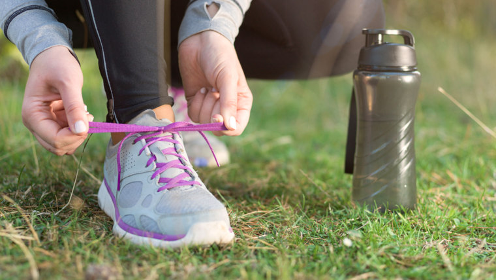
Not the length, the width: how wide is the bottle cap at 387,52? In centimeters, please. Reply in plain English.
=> The span of the bottle cap at 387,52 from edge to edge is 7.0 cm.
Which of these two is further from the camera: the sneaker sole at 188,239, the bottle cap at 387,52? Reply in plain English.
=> Of the sneaker sole at 188,239 and the bottle cap at 387,52, the one farther from the camera is the bottle cap.
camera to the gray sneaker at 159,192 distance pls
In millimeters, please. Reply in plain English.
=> The z-distance from the camera to the gray sneaker at 159,192 is 774 mm.
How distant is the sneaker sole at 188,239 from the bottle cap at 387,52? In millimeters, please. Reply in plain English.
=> Straight-line distance, the bottle cap at 387,52 to the sneaker sole at 188,239: 355 mm.
